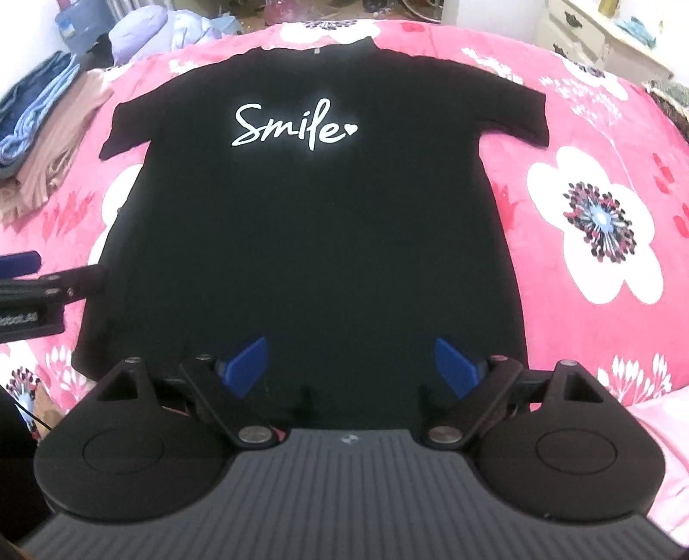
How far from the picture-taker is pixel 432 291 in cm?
29.9

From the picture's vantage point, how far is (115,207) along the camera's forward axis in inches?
13.70

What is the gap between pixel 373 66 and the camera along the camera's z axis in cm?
43.6

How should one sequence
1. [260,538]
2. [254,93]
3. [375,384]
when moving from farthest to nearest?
[254,93]
[375,384]
[260,538]

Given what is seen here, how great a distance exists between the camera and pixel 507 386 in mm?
73

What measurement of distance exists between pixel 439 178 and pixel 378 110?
13.2 centimetres

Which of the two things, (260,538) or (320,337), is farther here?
(320,337)

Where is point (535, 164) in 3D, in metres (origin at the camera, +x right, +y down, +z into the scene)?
(0.249, -0.143, 0.366)

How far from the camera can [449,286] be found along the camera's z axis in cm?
30.1

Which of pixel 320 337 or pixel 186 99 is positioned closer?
pixel 320 337

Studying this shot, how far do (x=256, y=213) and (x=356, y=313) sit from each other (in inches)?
5.97

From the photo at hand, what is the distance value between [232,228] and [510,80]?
0.502 meters

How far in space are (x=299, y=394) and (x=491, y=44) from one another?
68.3cm

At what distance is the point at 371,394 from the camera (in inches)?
10.34

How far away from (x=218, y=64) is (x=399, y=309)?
0.511 m

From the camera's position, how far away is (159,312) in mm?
288

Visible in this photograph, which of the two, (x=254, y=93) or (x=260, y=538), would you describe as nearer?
(x=260, y=538)

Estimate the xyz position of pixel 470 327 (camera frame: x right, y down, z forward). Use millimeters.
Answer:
(112, 53, 285)

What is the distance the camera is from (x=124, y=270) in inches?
12.09

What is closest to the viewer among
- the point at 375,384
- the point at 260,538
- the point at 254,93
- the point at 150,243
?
the point at 260,538

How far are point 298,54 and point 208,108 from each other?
0.182 m

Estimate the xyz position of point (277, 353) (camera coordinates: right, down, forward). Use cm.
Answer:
(-6.5, 7.3, 27.4)

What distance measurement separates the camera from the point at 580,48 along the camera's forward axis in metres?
0.744
